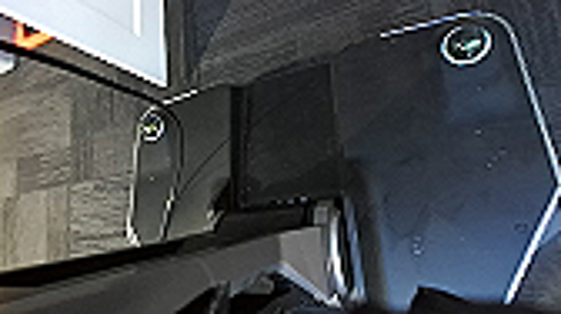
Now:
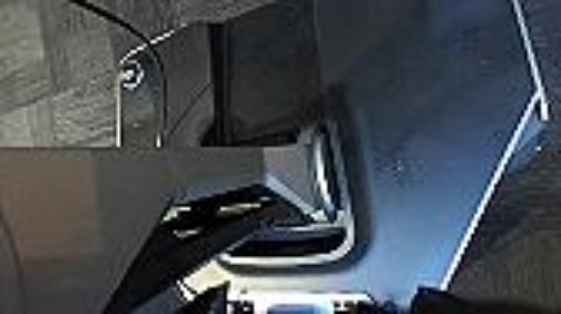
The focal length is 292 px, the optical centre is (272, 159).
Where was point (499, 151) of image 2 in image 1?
[522, 247]
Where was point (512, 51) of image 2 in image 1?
[532, 146]
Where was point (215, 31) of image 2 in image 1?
[236, 94]
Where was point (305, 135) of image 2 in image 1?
[322, 211]
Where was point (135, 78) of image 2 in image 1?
[155, 132]
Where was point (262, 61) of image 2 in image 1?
[279, 126]
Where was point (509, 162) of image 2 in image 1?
[532, 259]
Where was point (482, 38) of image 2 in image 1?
[500, 128]
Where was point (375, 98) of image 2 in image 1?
[392, 176]
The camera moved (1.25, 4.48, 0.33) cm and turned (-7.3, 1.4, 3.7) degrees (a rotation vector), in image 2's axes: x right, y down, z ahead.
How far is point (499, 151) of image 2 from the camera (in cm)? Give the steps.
Match in image 1: (522, 247)
Lens distortion: small
Corrected for the turn = (522, 247) rotated by (7.3, -1.4, -3.7) degrees = (507, 191)
Parallax in y = 191 - 151 = 40 px
Pixels from centre = 191 - 159 = 32 px
Depth = (focal length × move down - pixels from centre × move ahead) / parallax = (292 × 4.48 - 32 × 0.33) / 40 = (1308.16 - 10.56) / 40 = 1297.6 / 40 = 32.4 cm
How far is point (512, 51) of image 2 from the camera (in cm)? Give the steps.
Match in image 1: (532, 146)
Lens distortion: small
Corrected for the turn = (532, 146) rotated by (7.3, -1.4, -3.7) degrees = (521, 92)
Parallax in y = 92 - 51 = 41 px
Pixels from centre = 92 - 159 = -67 px
Depth = (focal length × move down - pixels from centre × move ahead) / parallax = (292 × 4.48 - (-67) × 0.33) / 41 = (1308.16 - (-22.11)) / 41 = 1330.27 / 41 = 32.4 cm
